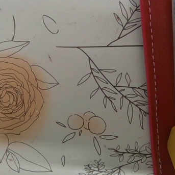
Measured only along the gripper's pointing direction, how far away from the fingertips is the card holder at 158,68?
1.2 centimeters.
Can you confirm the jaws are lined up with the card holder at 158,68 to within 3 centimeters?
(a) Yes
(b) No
b
